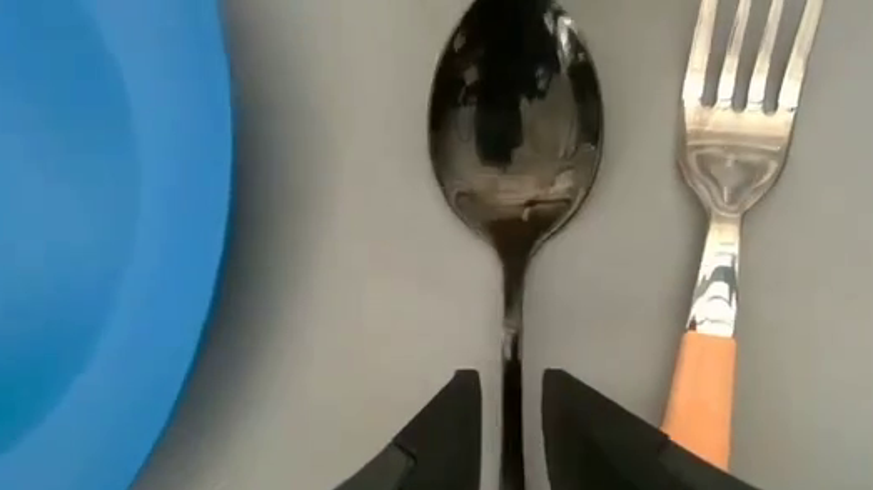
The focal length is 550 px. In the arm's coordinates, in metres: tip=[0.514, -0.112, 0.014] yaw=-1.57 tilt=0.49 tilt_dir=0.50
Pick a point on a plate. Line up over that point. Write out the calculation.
Plate: pixel (52, 234)
Spot straight below the gripper: (527, 389)
Error right in the picture ≈ -0.122 m
Error up in the picture ≈ 0.038 m
Picture right, in the arm's axes = (cos(yaw), sin(yaw)) = (cos(-1.57), sin(-1.57)) = (0.001, -1.000)
Picture up, in the arm's axes = (-sin(yaw), cos(yaw)) = (1.000, 0.001)
Move = error right · picture right + error up · picture up = -0.122 · (0.001, -1.000) + 0.038 · (1.000, 0.001) = (0.038, 0.122) m
Goal = tip + move = (0.514, -0.112) + (0.038, 0.122) = (0.552, 0.010) m
Distance to move = √(0.038² + 0.122²) = 0.128 m
Lined up before moving (within 0.02 m)? 0.128 ≥ 0.02, so no
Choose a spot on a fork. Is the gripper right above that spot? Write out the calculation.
Fork: pixel (723, 199)
Spot straight below the gripper: (527, 389)
Error right in the picture ≈ 0.041 m
Error up in the picture ≈ 0.041 m
Picture right, in the arm's axes = (cos(yaw), sin(yaw)) = (cos(-1.57), sin(-1.57)) = (0.001, -1.000)
Picture up, in the arm's axes = (-sin(yaw), cos(yaw)) = (1.000, 0.001)
Move = error right · picture right + error up · picture up = 0.041 · (0.001, -1.000) + 0.041 · (1.000, 0.001) = (0.041, -0.041) m
Goal = tip + move = (0.514, -0.112) + (0.041, -0.041) = (0.555, -0.153) m
Distance to move = √(0.041² + (-0.041)²) = 0.058 m
Lined up (within 0.02 m)? 0.058 ≥ 0.02, so no
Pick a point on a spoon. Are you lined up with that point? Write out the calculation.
Spoon: pixel (518, 115)
Spot straight below the gripper: (527, 389)
Error right in the picture ≈ 0.000 m
Error up in the picture ≈ 0.057 m
Picture right, in the arm's axes = (cos(yaw), sin(yaw)) = (cos(-1.57), sin(-1.57)) = (0.001, -1.000)
Picture up, in the arm's axes = (-sin(yaw), cos(yaw)) = (1.000, 0.001)
Move = error right · picture right + error up · picture up = 0.000 · (0.001, -1.000) + 0.057 · (1.000, 0.001) = (0.057, 0.000) m
Goal = tip + move = (0.514, -0.112) + (0.057, 0.000) = (0.571, -0.112) m
Distance to move = √(0.057² + 0.000²) = 0.057 m
Lined up (within 0.02 m)? 0.057 ≥ 0.02, so no
